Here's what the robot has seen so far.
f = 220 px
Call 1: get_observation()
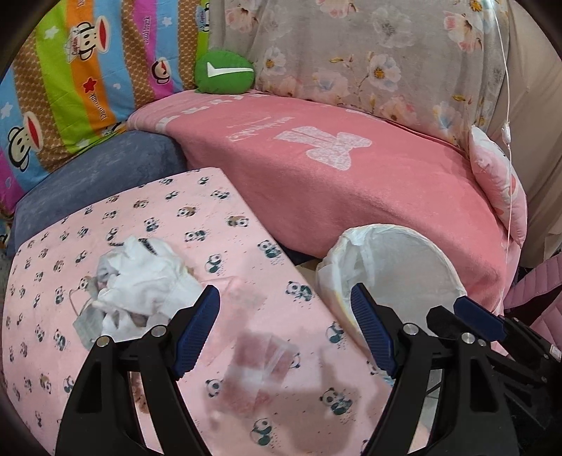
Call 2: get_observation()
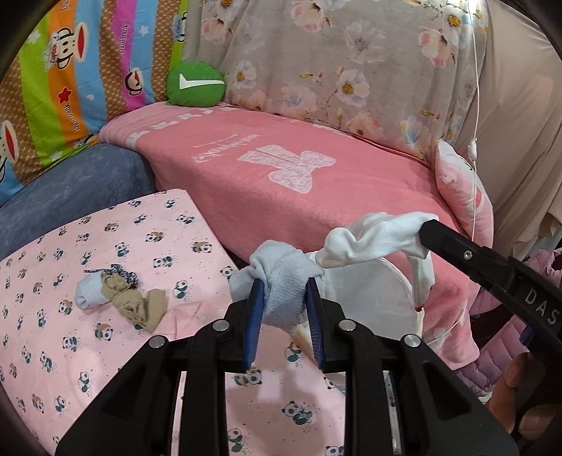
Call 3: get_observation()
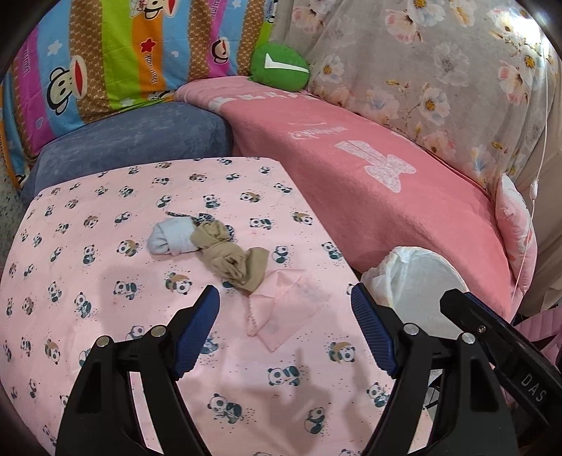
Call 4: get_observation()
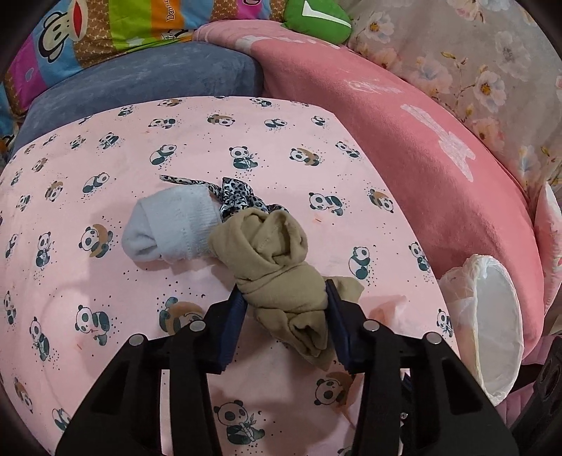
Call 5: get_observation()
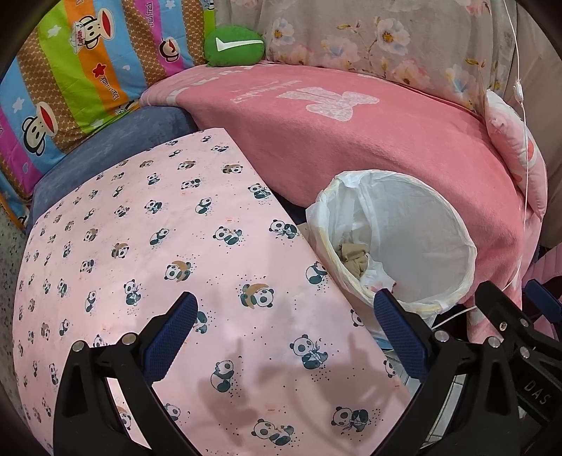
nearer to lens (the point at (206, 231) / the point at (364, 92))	the point at (206, 231)
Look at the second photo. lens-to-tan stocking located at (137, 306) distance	215 millimeters
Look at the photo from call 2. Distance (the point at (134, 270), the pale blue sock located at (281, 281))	301 millimeters
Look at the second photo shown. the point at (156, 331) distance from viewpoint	226 millimeters
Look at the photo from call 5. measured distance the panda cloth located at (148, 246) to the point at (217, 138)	288 millimeters
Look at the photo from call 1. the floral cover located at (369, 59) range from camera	655 millimeters
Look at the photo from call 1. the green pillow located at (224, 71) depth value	905 millimeters
